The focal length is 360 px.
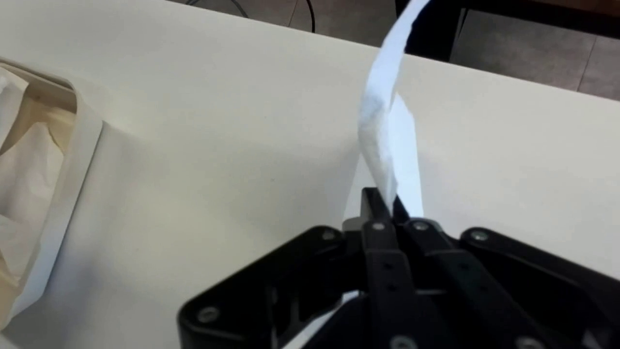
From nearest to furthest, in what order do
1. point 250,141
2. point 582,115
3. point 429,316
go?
1. point 429,316
2. point 582,115
3. point 250,141

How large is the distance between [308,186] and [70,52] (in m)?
0.306

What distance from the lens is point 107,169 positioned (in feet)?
1.174

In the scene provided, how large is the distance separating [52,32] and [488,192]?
0.469 meters

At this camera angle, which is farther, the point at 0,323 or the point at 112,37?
the point at 112,37

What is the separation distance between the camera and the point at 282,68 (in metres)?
0.312

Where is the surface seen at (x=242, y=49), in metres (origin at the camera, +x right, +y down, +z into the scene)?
(-0.063, -0.116, 0.326)

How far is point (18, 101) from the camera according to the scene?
357 millimetres

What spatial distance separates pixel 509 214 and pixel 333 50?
188 millimetres

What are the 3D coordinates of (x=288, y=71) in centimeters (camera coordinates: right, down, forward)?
(-2.1, -9.1, 31.1)

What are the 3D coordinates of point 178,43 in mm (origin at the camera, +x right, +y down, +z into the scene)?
(-131, -128, 346)

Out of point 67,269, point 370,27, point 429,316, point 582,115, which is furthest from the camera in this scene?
point 370,27

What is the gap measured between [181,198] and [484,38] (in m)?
1.033

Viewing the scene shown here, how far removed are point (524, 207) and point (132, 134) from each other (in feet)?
1.145

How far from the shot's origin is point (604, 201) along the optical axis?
238 mm

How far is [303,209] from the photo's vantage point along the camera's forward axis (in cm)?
29.6

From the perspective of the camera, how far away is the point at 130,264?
1.119 feet

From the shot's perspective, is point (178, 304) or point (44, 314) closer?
point (178, 304)

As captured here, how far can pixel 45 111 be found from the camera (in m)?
0.381

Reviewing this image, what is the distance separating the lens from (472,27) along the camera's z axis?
1050mm

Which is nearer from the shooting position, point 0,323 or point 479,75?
point 479,75

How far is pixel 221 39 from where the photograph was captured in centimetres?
33.3

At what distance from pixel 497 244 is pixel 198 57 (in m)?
0.310
